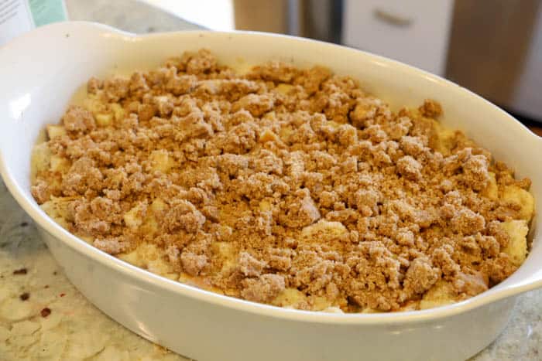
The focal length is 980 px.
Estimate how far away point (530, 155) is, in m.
0.557
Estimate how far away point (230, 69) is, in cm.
66.1
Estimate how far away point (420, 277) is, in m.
0.508
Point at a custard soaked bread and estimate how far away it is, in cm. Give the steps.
Location: (283, 189)
Edge pixels: (36, 147), (527, 232)
Span in pixels = √((527 - 36)² + (232 - 147)²) = 498 px
Real span ≈ 29.0 cm
Distance from the camera = focal length · real span / span in pixels = 980 · 29.0 / 498 = 57.1 cm
